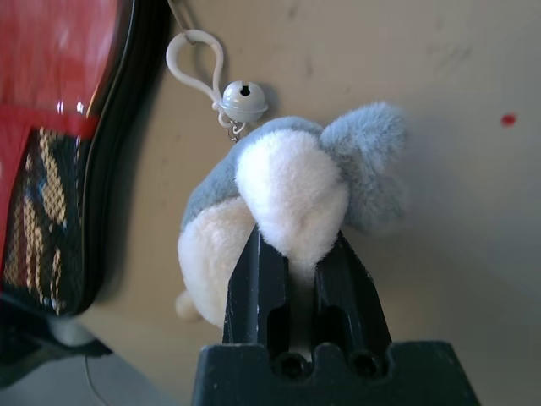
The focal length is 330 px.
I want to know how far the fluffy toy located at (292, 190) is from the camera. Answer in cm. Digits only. 9.4
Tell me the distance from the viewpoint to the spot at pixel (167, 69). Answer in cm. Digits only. 16.7
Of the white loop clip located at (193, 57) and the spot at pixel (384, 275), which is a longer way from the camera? white loop clip located at (193, 57)
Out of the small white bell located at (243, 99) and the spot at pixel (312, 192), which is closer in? spot at pixel (312, 192)
